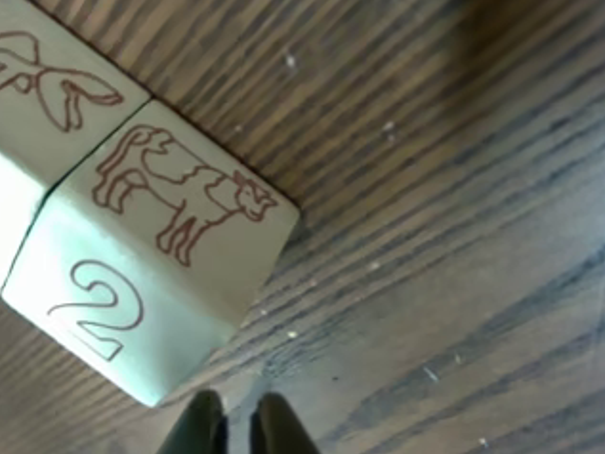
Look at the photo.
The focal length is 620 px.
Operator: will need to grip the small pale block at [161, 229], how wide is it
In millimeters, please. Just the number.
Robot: 31
